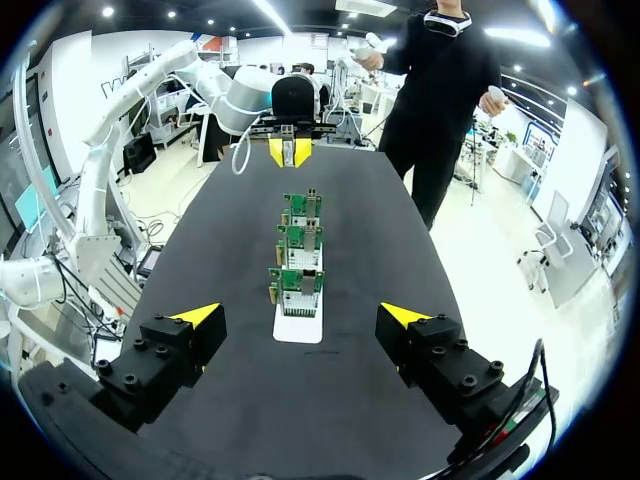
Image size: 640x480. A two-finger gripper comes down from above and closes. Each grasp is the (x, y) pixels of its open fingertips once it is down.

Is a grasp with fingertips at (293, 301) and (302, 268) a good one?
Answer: Yes

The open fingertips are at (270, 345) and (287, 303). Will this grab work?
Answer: No

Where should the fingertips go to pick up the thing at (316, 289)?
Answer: [[266, 274], [330, 288]]

